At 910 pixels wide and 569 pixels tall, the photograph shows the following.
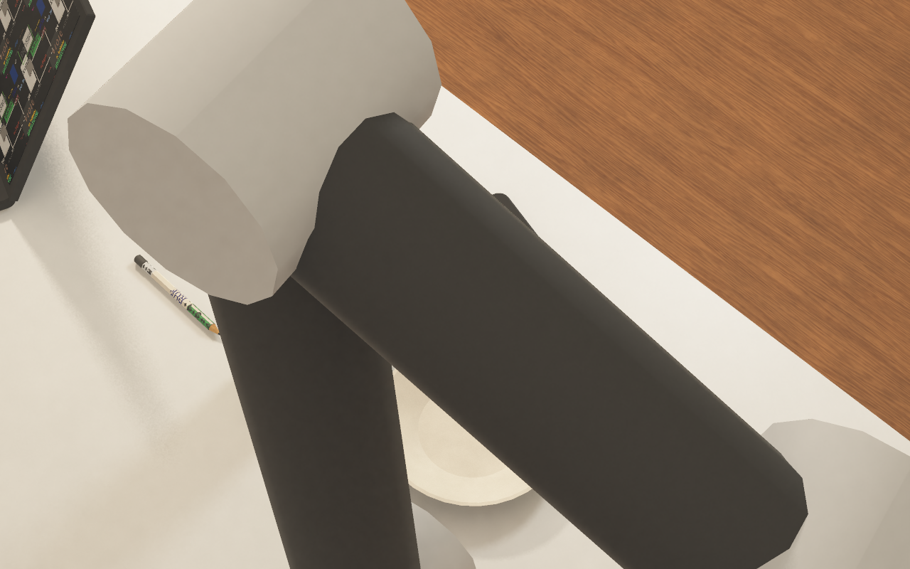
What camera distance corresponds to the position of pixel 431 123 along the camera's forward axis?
1.409 metres

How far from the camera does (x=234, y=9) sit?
23.10 inches

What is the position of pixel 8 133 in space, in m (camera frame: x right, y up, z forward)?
(-0.395, 0.134, 1.329)

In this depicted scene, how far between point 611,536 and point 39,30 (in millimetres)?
841

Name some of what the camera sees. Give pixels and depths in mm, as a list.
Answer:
- pencil (176, 294): 1286 mm

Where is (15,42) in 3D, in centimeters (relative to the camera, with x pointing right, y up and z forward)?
(-38.5, 21.2, 131.4)

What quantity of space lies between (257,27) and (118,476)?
0.691m

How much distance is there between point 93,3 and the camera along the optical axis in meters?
1.486

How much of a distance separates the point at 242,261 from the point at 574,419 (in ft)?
0.479

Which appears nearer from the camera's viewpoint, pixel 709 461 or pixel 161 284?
pixel 709 461

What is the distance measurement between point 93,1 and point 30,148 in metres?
0.253

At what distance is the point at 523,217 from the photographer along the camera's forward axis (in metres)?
1.340

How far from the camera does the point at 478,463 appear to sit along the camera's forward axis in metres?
1.205

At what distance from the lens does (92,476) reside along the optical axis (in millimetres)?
1195

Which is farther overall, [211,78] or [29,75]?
[29,75]

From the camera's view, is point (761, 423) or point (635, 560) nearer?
point (635, 560)

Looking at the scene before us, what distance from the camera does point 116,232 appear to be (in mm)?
1330

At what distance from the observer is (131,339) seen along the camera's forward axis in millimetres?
1268
